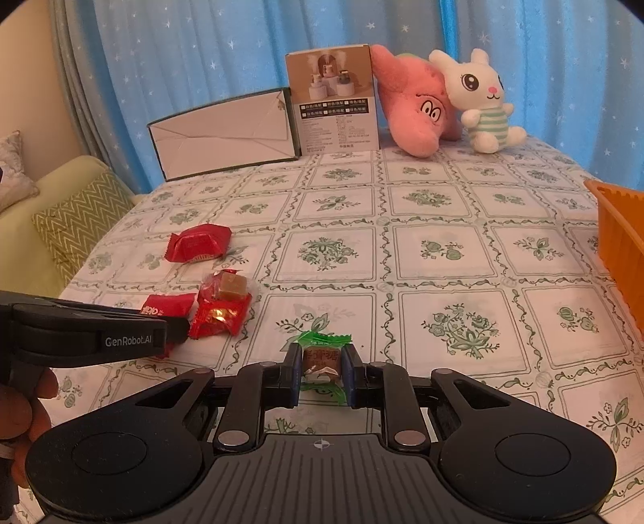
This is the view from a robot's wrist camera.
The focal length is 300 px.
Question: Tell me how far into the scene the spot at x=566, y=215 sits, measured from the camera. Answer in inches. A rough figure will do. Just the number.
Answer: 10

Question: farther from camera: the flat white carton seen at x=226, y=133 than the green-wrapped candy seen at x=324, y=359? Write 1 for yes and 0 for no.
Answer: 1

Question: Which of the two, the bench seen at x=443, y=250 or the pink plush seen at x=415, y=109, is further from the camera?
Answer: pink plush

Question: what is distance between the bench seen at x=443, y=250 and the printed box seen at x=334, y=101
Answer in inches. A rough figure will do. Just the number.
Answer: 13

